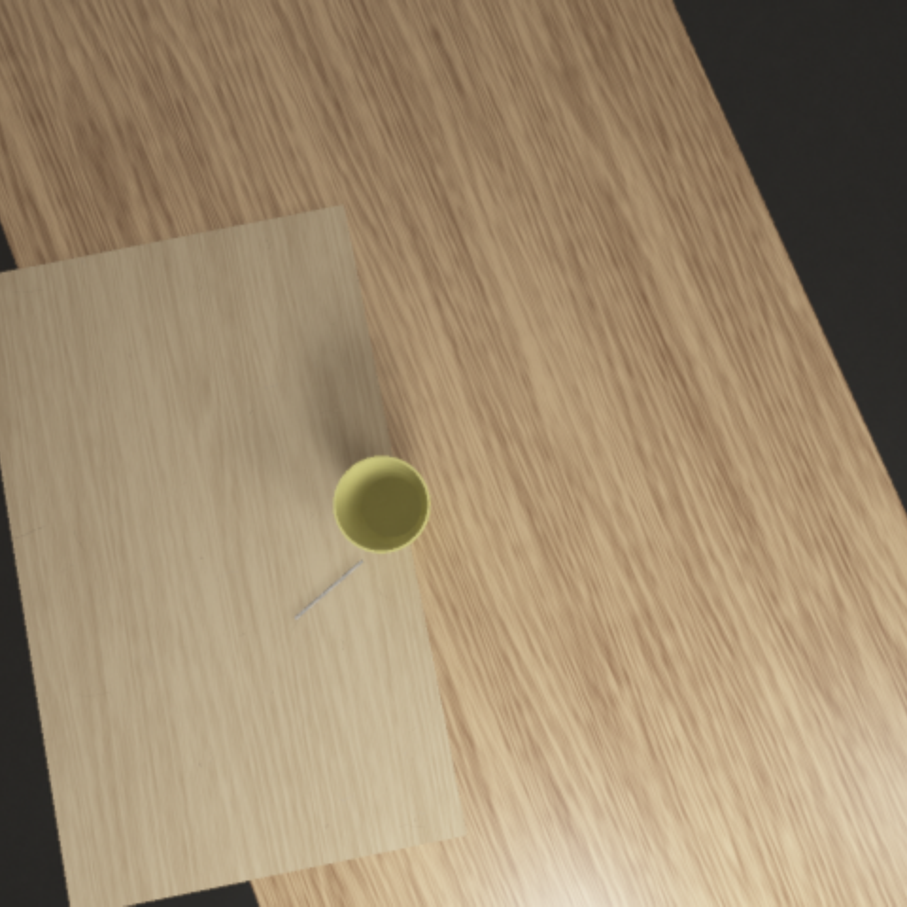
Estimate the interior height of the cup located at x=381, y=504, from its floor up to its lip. 8 centimetres
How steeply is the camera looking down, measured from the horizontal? 85 degrees
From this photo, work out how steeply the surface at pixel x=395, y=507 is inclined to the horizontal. 0 degrees
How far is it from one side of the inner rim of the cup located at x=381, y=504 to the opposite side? 7 centimetres
